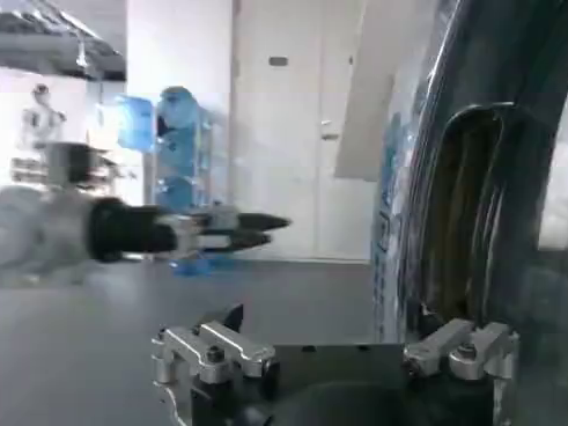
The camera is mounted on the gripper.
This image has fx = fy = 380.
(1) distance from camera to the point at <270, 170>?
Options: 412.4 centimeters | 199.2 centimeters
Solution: 412.4 centimeters
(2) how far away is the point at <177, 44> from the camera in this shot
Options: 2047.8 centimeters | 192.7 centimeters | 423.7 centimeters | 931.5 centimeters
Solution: 423.7 centimeters
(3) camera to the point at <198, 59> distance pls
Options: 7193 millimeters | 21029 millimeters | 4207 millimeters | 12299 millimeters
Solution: 4207 millimeters
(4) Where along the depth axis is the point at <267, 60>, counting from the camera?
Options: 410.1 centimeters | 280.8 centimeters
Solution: 410.1 centimeters
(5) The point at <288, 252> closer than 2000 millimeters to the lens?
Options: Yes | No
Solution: No
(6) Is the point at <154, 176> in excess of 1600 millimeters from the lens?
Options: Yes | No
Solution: Yes
